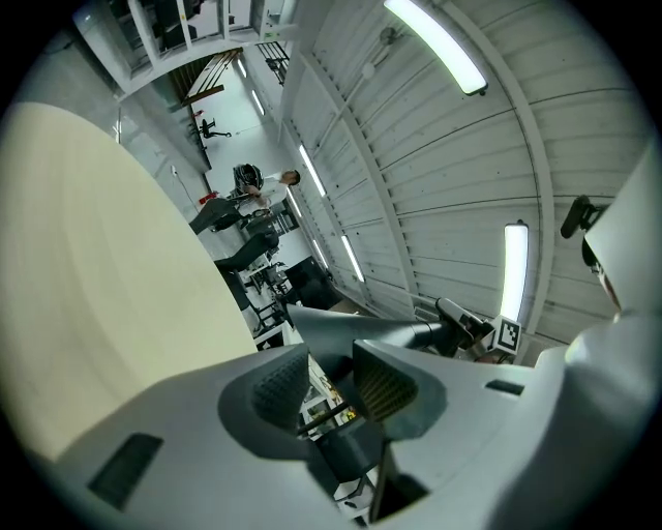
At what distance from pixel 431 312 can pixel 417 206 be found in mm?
1883

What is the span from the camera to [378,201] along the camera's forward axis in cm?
232.7

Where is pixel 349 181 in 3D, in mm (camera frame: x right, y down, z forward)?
(388, -1748, 3010)

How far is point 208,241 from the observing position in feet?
8.84

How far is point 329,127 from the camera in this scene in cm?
245.6

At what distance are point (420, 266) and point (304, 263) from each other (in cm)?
236.9

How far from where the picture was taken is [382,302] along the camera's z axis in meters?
4.55

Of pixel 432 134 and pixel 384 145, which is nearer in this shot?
pixel 432 134

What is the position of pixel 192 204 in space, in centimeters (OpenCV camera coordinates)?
(-288.3, -128.7, 253.1)

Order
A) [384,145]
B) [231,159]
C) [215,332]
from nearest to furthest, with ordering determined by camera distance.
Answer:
[215,332], [384,145], [231,159]

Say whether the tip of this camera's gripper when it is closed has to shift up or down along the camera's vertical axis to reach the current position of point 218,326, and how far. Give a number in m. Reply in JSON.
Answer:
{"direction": "down", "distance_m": 0.201}

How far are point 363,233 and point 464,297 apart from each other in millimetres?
2430

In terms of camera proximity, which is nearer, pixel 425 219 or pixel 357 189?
pixel 425 219

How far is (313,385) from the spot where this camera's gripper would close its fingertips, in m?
1.74

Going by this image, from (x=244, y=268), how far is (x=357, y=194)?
2.52 meters

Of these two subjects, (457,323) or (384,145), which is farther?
(384,145)

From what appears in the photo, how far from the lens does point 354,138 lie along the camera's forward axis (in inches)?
77.95

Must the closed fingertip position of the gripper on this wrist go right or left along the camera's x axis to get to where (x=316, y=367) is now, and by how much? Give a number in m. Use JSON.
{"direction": "left", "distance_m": 0.160}

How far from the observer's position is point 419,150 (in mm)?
1473

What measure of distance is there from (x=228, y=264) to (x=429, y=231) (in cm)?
258.3

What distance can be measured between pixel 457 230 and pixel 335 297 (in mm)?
2337

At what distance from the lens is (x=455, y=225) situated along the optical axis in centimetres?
158.7

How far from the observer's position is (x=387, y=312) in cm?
452.5

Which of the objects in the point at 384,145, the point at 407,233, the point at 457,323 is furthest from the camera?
the point at 407,233

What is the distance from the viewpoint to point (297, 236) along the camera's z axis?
17.767ft

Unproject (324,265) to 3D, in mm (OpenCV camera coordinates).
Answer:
(-224, -4, 5647)

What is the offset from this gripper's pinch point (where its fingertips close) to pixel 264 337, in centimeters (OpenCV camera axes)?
(-77.8, 79.1, 153.9)
